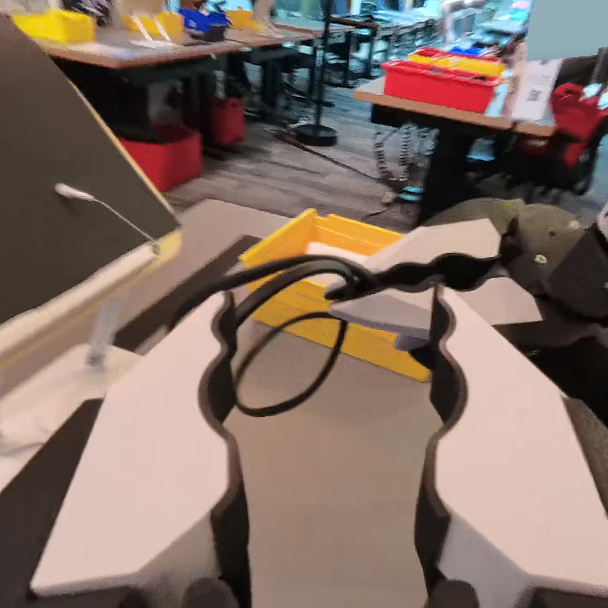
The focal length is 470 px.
**Which lies at a shorter distance from the camera: the spot at pixel 260,428 or the spot at pixel 421,255?**
The spot at pixel 421,255.

**Next: depth of the spot at pixel 423,63 minus depth of the spot at pixel 587,345.**
164.1cm.

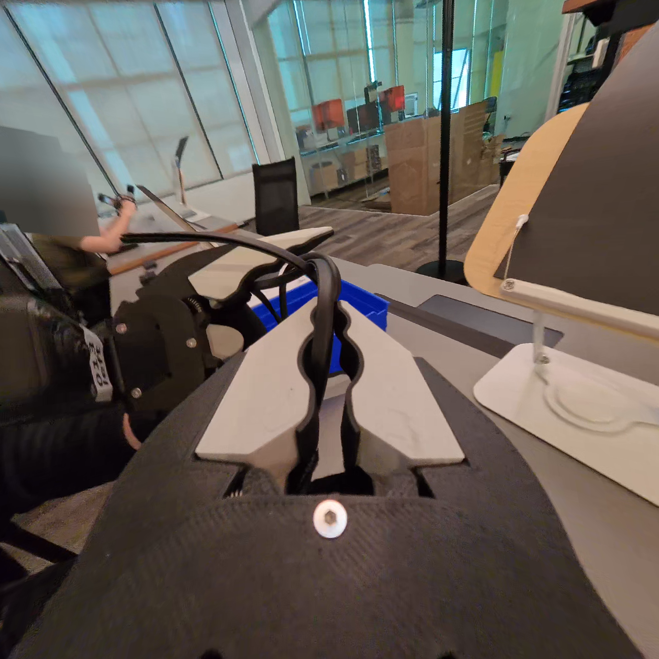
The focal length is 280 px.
**Which lies at a shorter distance from the camera: the spot at pixel 43,656 or the spot at pixel 545,30?**
The spot at pixel 43,656.

